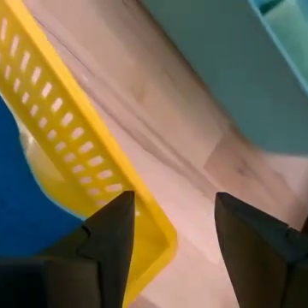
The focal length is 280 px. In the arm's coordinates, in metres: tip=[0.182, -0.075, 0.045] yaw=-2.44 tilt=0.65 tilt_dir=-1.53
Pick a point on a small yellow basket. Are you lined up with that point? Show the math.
Small yellow basket: pixel (73, 146)
Going straight down, the gripper lands at: (125, 199)
Error right in the picture: about -0.035 m
Error up in the picture: about 0.024 m
Picture right, in the arm's axes = (cos(yaw), sin(yaw)) = (cos(-2.44), sin(-2.44)) = (-0.764, -0.645)
Picture up, in the arm's axes = (-sin(yaw), cos(yaw)) = (0.645, -0.764)
Move = error right * picture right + error up * picture up = -0.035 * (-0.764, -0.645) + 0.024 * (0.645, -0.764) = (0.042, 0.004) m
Goal = tip + move = (0.182, -0.075) + (0.042, 0.004) = (0.224, -0.071) m
Length of the move = sqrt(0.042^2 + 0.004^2) = 0.042 m
Lined up (within 0.02 m)? 0.042 >= 0.02, so no
